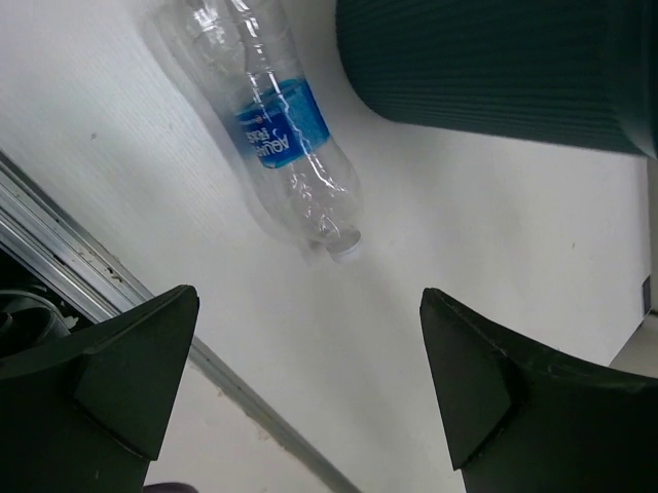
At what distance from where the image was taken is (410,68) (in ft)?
0.888

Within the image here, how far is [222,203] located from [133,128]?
0.083 metres

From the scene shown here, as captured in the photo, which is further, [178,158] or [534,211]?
[534,211]

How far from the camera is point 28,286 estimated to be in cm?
26.1

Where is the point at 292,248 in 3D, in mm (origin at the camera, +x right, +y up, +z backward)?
(-26, 2, -365)

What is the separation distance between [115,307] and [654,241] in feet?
3.047

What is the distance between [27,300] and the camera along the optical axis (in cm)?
25.1

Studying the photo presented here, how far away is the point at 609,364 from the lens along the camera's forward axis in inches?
32.64

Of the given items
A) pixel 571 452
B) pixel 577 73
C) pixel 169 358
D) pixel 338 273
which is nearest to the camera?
pixel 571 452

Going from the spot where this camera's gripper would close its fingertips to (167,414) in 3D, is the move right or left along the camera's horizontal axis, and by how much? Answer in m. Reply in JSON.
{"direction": "left", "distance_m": 0.043}

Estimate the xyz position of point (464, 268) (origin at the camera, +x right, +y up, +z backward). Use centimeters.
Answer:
(17.7, -2.3, -49.8)

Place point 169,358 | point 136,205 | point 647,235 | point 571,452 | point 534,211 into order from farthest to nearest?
point 647,235 → point 534,211 → point 136,205 → point 169,358 → point 571,452

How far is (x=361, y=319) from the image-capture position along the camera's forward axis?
17.04 inches

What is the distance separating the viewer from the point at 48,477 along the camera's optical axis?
7.6cm

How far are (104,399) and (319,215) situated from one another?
0.246 metres

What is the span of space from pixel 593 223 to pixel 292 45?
1.945ft

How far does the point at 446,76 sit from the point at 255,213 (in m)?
0.177

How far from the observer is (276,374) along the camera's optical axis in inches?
15.51

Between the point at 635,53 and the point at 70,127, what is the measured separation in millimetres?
296

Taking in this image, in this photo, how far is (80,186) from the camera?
26.8 cm

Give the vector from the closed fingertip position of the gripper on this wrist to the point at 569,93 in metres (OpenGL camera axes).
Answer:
(0.119, 0.089, -0.034)

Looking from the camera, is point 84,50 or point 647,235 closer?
point 84,50

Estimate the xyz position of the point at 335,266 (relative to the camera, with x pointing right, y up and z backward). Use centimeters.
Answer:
(1.4, -1.6, -39.5)

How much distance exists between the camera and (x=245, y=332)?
1.193 feet

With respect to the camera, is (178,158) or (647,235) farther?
(647,235)

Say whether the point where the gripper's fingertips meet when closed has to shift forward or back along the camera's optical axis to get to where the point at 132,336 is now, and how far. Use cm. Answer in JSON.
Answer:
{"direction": "back", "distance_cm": 4.7}

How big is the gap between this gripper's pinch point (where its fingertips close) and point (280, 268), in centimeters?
21.7
